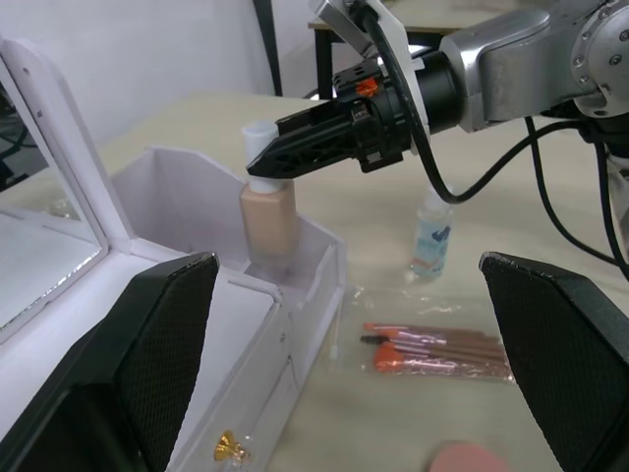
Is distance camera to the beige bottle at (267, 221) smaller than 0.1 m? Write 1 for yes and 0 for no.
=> 0
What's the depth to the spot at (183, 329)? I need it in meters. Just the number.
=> 0.076
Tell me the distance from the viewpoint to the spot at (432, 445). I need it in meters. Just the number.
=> 0.265
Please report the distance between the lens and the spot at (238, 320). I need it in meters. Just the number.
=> 0.219
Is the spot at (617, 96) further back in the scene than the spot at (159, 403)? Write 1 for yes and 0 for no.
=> 1
